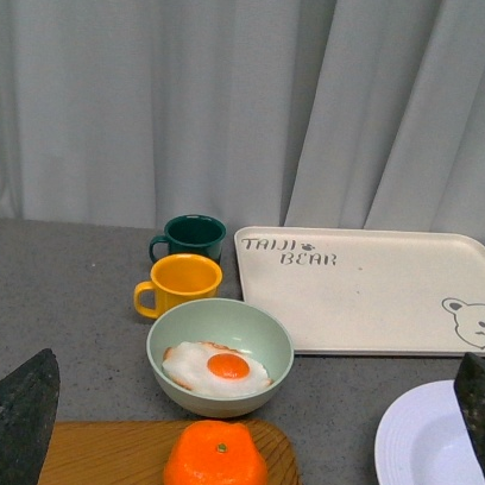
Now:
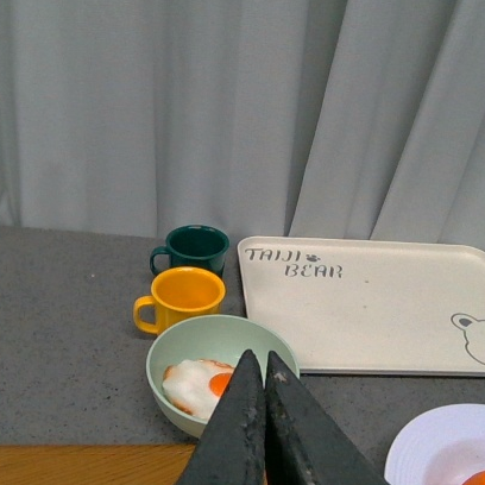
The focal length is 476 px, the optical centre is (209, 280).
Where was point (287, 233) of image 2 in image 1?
[282, 223]
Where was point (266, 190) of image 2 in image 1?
[262, 181]
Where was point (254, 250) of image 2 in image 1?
[251, 239]
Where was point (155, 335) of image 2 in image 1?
[154, 319]
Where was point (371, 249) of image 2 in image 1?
[365, 238]
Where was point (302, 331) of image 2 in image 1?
[297, 315]
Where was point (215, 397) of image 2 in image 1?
[213, 376]
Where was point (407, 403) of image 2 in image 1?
[398, 382]
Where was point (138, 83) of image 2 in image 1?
[136, 77]
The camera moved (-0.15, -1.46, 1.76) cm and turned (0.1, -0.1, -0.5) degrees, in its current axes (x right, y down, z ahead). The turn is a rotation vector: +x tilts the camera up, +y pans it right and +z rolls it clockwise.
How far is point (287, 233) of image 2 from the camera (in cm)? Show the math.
Match in image 1: (282, 223)
Lens distortion: small
Corrected for the turn = (282, 223) rotated by (-0.1, 0.1, 0.5) degrees = (283, 224)
Disparity in y = 224 - 233 = -9 px, too small to triangulate
Estimated depth ≈ 69.9 cm
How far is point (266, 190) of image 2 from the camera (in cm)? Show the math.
Match in image 1: (262, 181)
Lens distortion: small
Corrected for the turn = (262, 181) rotated by (-0.1, 0.1, 0.5) degrees = (264, 182)
Disparity in y = 182 - 190 = -8 px, too small to triangulate
Estimated depth ≈ 65.2 cm
